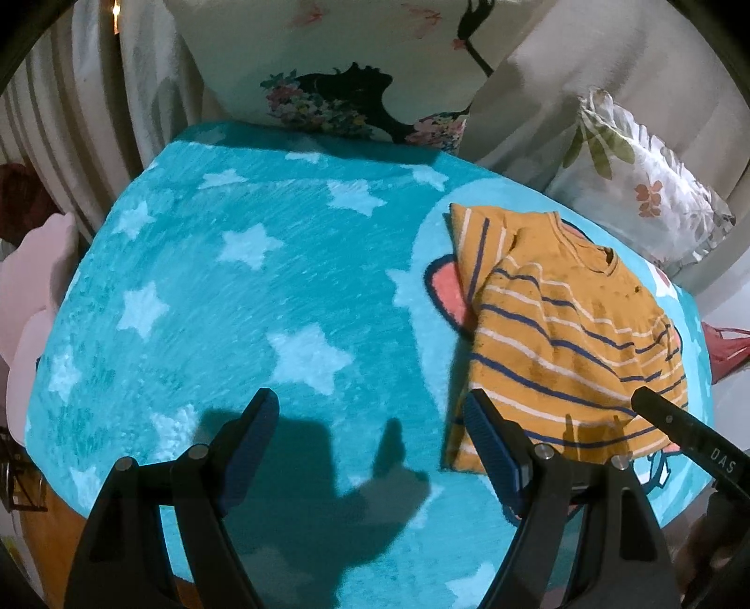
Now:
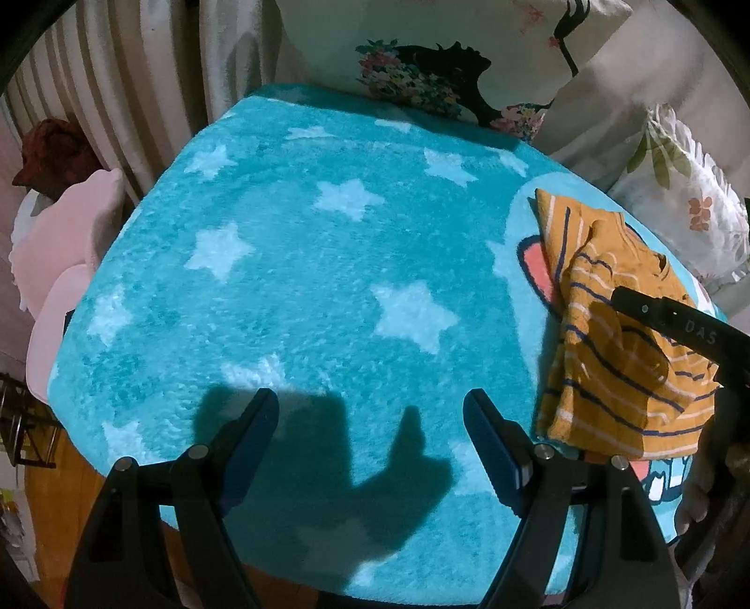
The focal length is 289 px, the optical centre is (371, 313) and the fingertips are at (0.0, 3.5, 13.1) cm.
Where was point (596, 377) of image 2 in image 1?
[512, 400]
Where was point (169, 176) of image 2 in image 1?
[100, 238]
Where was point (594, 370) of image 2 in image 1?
[510, 393]
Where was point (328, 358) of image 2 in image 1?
[232, 406]
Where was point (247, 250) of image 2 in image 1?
[163, 308]
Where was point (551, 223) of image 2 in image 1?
[464, 240]
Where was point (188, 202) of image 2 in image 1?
[115, 263]
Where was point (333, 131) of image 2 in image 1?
[242, 173]
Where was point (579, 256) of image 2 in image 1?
[495, 272]
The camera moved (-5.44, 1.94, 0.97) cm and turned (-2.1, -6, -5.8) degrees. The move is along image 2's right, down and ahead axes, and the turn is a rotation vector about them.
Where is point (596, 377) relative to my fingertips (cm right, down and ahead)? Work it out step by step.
Match in image 1: (512, 400)
Lens distortion: too large to triangulate
Depth ≈ 16.2 cm
Right of the camera ≈ 16.6 cm
Down from the camera ≈ 4.8 cm
Offset = (right, down, depth) - fingertips = (16.6, 4.8, 16.2) - (0.0, 3.5, 13.1) = (16.6, 1.3, 3.1) cm
Between the fingers? no
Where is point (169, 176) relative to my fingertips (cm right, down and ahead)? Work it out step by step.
Match in image 1: (100, 238)
Lens distortion: large, but it mostly cancels out here
With the camera's turn undone = (100, 238) rotated by (2.1, 6, 5.8) degrees = (158, 210)
Parallax in y = 210 - 176 = 34 px
Pixels from centre = 210 - 313 = -103 px
Depth = (focal length × move down - pixels from centre × move ahead) / parallax = (289 × 1.94 - (-103) × 0.97) / 34 = (560.66 - (-99.91)) / 34 = 660.57 / 34 = 19.4 cm
Right of the camera ≈ -18.6 cm
Down from the camera ≈ -12.5 cm
Offset = (right, down, depth) - fingertips = (-18.6, -12.5, 19.4) - (0.0, 3.5, 13.1) = (-18.6, -16.0, 6.3) cm
Between the fingers? no
